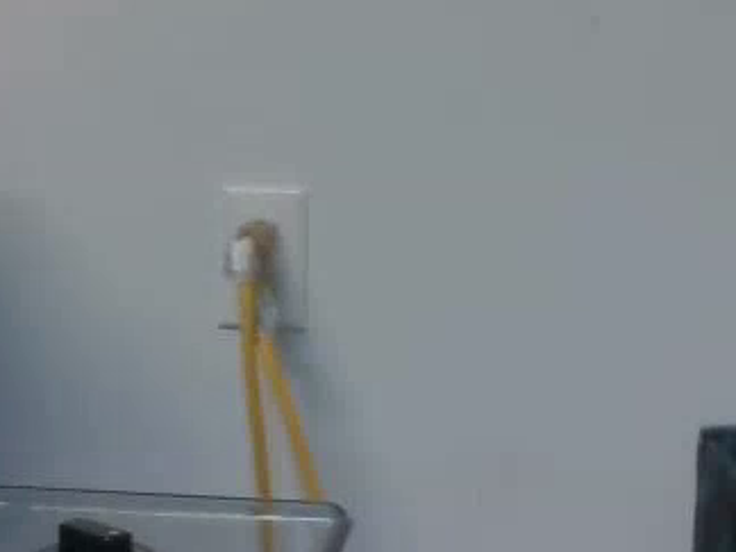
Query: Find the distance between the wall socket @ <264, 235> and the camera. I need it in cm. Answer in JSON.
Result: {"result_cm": 117.1}
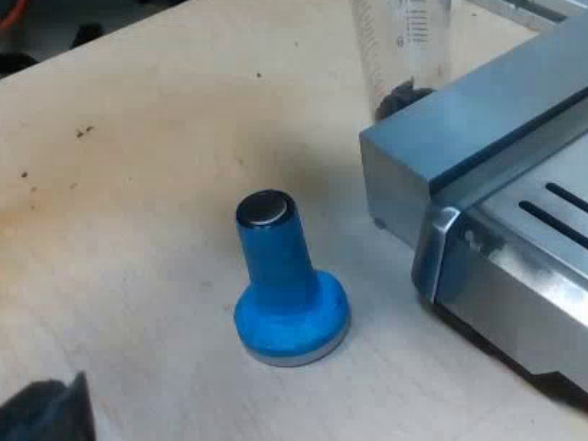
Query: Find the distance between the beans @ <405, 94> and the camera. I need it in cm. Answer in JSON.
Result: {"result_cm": 43.9}
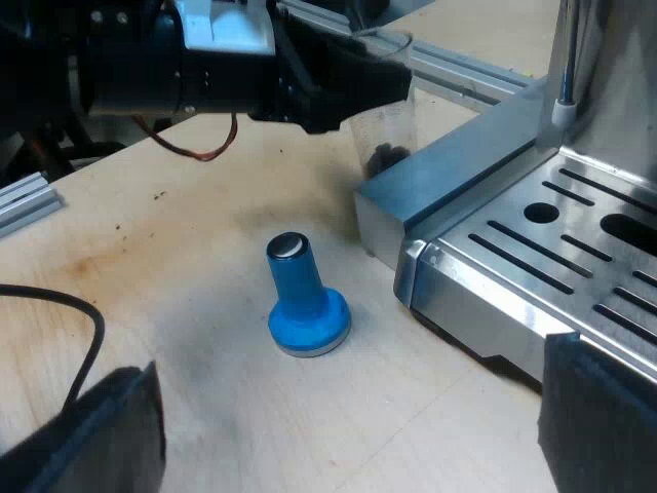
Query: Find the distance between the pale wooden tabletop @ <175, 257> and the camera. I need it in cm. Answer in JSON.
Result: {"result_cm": 46.8}
